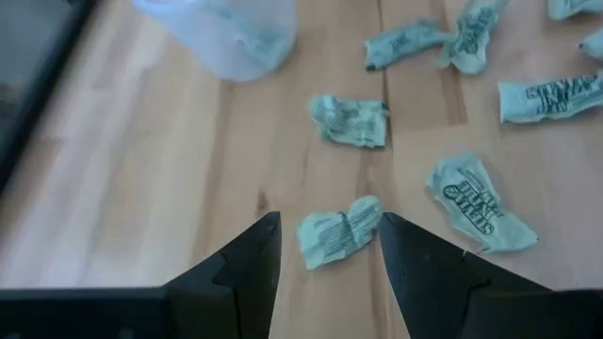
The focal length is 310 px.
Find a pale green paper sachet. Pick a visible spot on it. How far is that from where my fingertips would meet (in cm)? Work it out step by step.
Where the fingertips would meet: pixel (332, 225), depth ≈ 11.0 cm
Pale green paper sachet: pixel (553, 100), depth ≈ 15.7 cm
Ahead = object depth − fingertip depth = 15.7 − 11.0 = 4.7 cm
Right of the fingertips ≈ 12.0 cm
Down from the fingertips ≈ -5.7 cm
Total distance = √(ahead² + right² + down²) = √(4.7² + 12.0² + (-5.7)²) = 14.1 cm
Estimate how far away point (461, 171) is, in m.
0.163
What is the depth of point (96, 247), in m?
0.228
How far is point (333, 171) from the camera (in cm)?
19.1
